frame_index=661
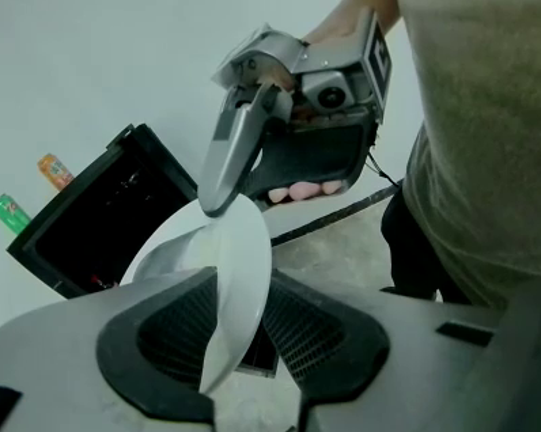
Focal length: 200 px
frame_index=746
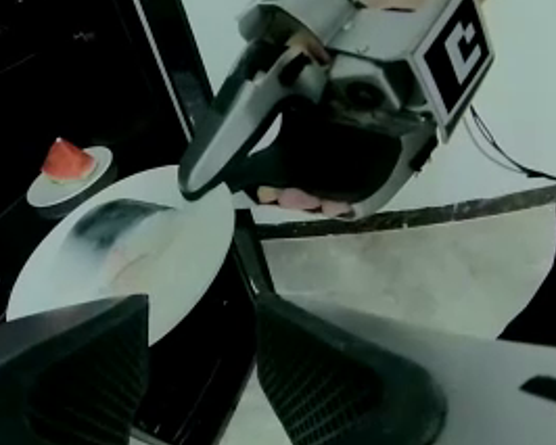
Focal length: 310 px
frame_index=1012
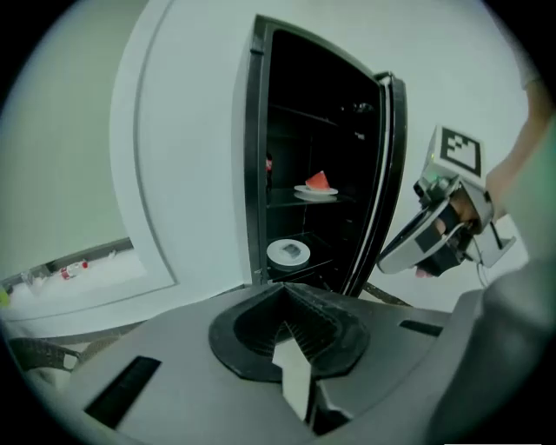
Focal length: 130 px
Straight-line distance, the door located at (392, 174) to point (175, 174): 678mm.
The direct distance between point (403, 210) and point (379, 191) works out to 387mm.
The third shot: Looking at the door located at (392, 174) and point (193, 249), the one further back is point (193, 249).
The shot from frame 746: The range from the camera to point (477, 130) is 830mm.
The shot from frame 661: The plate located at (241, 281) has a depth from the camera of 115mm.
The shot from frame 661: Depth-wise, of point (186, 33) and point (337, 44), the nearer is point (337, 44).
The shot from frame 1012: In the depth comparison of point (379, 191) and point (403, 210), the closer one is point (379, 191).
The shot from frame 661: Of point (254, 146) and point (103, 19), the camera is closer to point (254, 146).
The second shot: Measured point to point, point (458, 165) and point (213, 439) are 971mm apart.
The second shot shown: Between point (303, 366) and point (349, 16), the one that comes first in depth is point (303, 366).
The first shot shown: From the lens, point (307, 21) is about 549mm away.
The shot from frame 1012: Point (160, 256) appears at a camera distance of 409mm.
